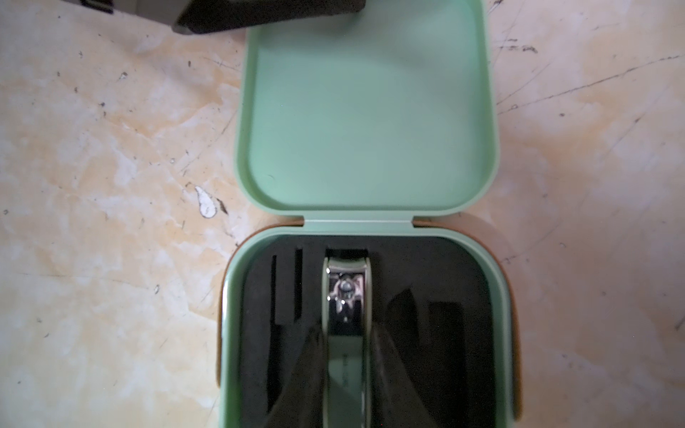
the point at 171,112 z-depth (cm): 12.8
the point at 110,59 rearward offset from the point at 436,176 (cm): 3.2
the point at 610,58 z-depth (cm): 10.4
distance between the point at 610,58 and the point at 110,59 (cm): 25.2
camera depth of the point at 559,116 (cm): 10.5
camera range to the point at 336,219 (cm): 9.9
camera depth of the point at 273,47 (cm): 11.7
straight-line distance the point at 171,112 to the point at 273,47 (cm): 6.4
